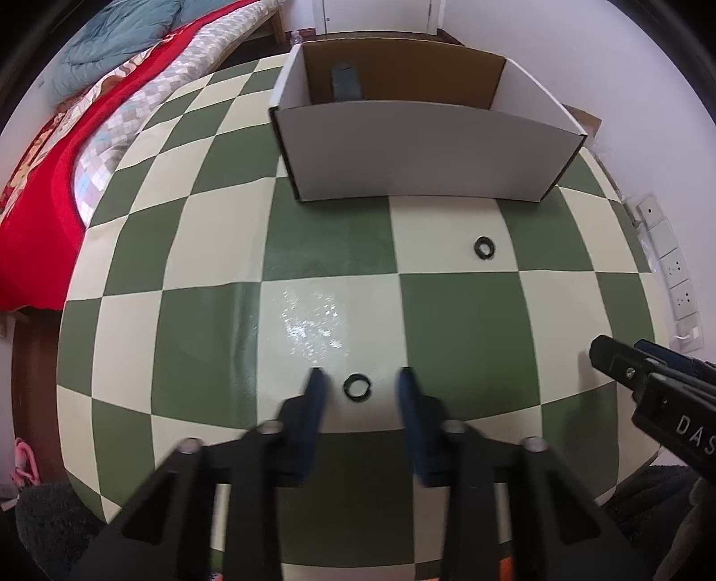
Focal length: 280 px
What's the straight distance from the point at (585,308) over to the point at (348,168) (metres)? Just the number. 0.174
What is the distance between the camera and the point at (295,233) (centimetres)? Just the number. 15.5
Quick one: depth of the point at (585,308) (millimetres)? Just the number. 137
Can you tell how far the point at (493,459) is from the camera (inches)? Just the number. 2.6
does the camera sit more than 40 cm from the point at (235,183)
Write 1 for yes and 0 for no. 0
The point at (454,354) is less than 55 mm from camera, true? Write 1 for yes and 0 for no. 0
